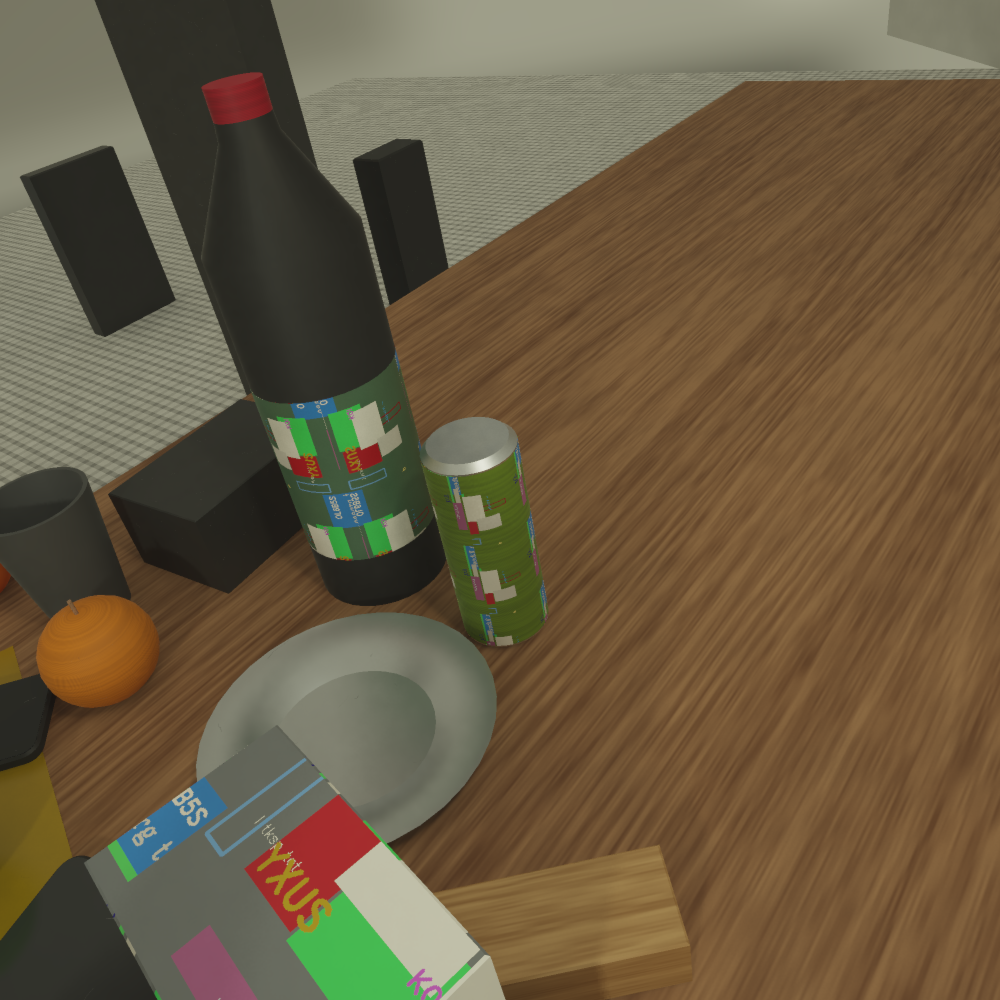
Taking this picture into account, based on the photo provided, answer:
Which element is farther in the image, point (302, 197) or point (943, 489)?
point (943, 489)

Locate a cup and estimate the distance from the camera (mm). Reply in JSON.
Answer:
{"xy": [59, 542], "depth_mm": 553}

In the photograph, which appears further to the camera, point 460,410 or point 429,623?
point 460,410

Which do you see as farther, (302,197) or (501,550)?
(501,550)

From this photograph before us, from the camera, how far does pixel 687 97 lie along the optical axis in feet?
13.758

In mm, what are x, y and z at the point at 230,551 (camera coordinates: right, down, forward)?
(-184, 35, 602)

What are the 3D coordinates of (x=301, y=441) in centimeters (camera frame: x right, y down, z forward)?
(-11.3, -3.3, 50.1)

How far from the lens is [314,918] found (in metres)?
0.223

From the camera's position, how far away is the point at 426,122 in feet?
15.252

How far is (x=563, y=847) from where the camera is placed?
41.7 centimetres

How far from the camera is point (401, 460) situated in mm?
530

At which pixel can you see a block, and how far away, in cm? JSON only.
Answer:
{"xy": [579, 928], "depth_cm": 35.3}

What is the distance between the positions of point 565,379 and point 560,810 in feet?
1.403

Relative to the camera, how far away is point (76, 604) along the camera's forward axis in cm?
52.7

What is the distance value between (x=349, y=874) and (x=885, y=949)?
0.248m

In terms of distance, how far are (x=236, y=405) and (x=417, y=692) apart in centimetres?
30.8

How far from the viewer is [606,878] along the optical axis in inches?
14.49

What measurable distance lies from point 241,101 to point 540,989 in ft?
1.358

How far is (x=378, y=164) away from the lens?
2.059m
